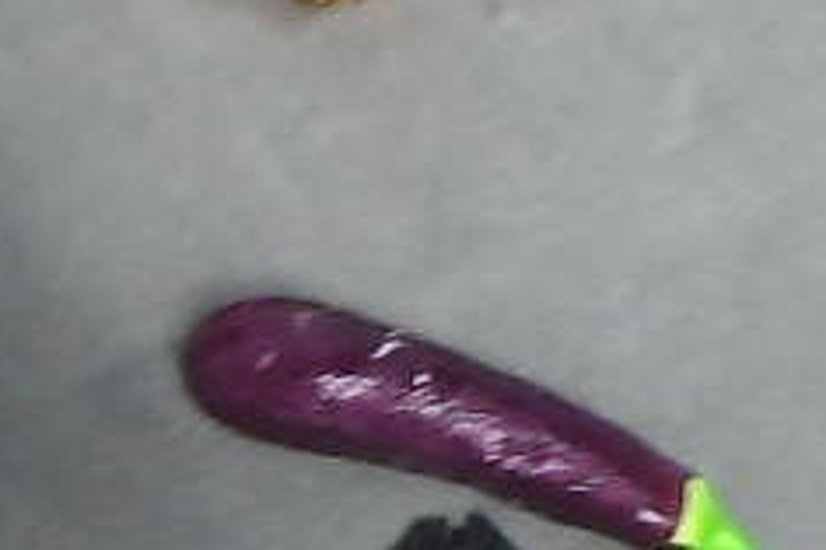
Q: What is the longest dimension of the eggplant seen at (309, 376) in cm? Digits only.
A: 15.7
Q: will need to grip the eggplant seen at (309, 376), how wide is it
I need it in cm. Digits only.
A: 3.2
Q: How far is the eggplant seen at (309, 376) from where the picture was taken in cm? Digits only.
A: 43.2
